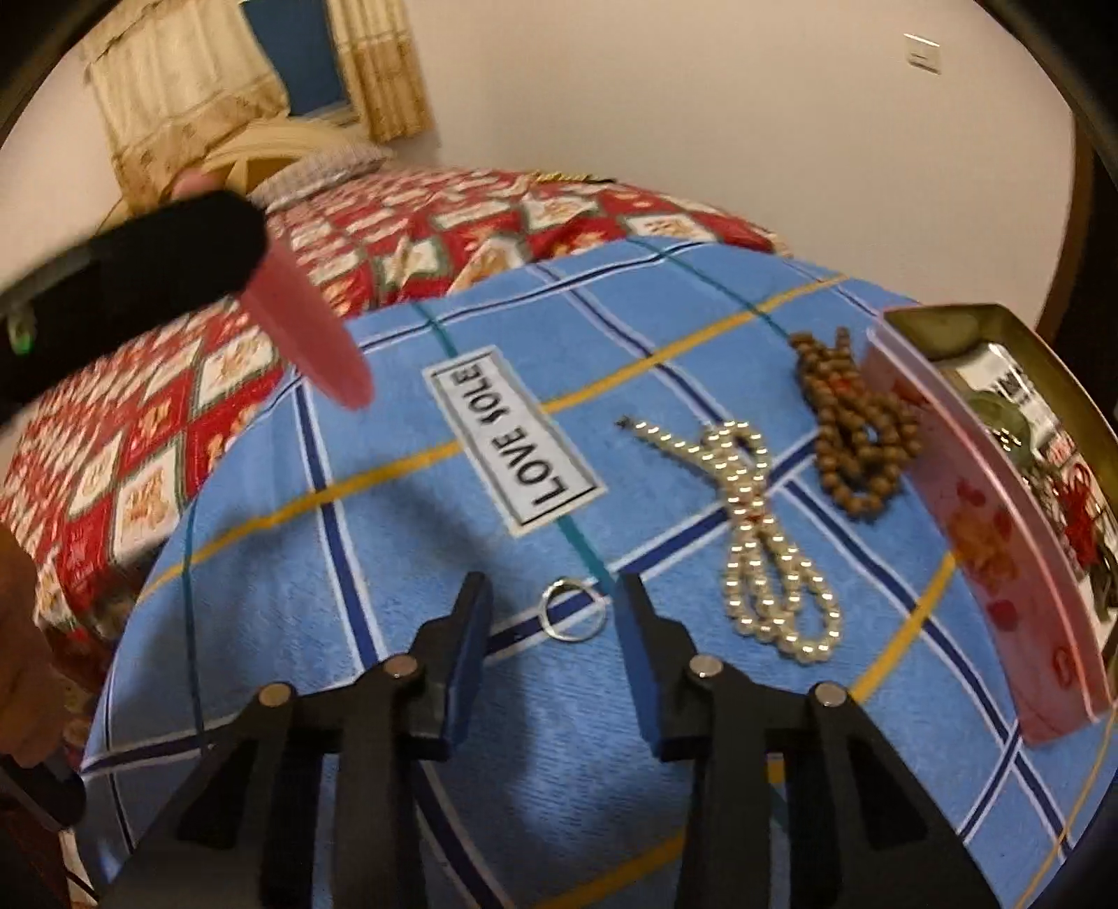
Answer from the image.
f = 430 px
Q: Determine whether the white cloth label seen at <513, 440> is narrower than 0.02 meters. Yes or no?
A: No.
